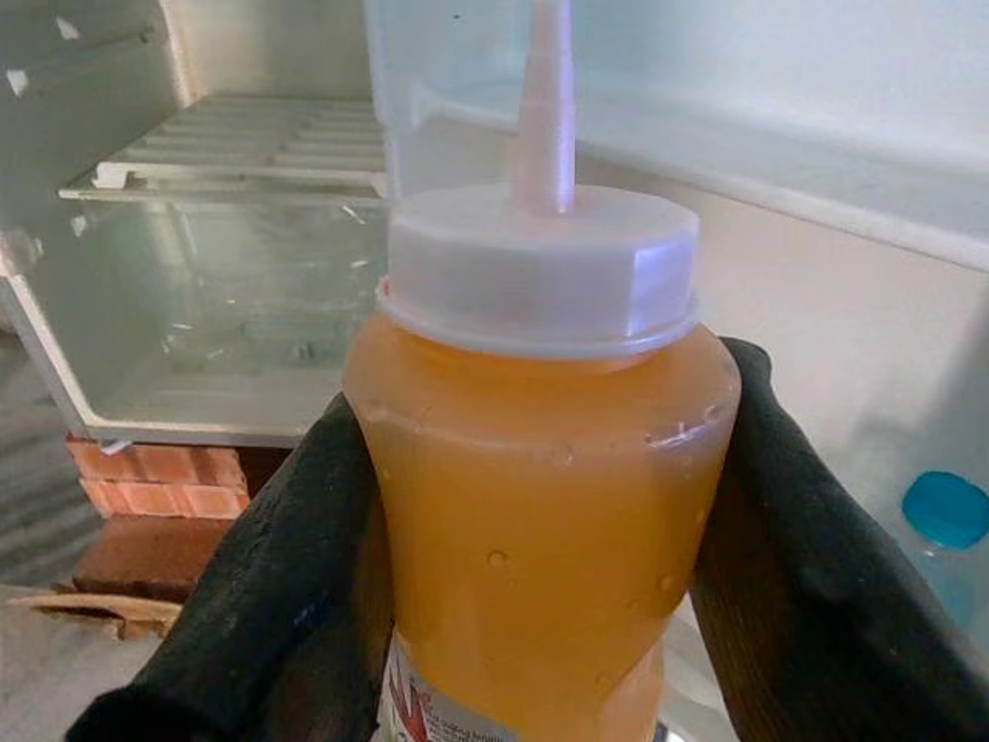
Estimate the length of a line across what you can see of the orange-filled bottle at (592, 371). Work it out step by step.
Actual span ≈ 4.4 cm
Endpoints: (346, 371), (736, 371)
Span in pixels = 736 − 346 = 390 px
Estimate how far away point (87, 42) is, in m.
0.604
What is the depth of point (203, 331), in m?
0.705
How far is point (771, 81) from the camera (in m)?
0.253
